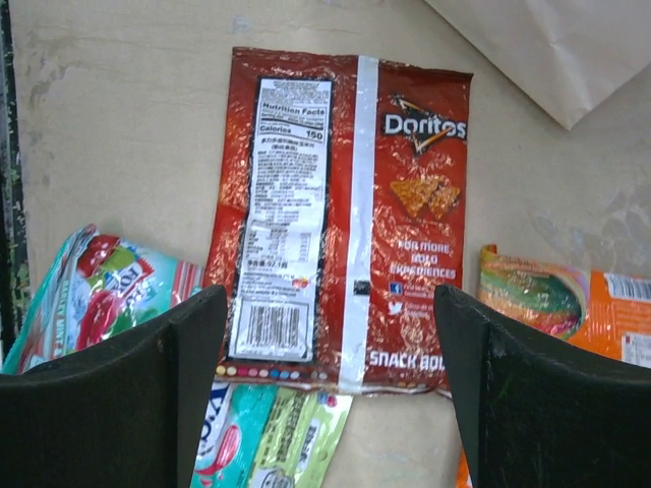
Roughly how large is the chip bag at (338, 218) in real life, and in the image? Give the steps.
Actual size ≈ 23.8 cm
Endpoints: (320, 388), (357, 56)
Size in pixels = √((357 - 320)² + (388 - 56)²) = 334 px
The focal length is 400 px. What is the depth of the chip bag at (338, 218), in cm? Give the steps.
Depth = focal length × actual size / size in pixels = 400 × 23.8 / 334 = 28.5 cm
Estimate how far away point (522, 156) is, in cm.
29.0
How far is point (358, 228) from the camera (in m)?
0.27
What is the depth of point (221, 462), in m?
0.25
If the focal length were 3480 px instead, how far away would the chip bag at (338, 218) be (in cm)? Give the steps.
Depth = focal length × actual size / size in pixels = 3480 × 23.8 / 334 = 248.0 cm
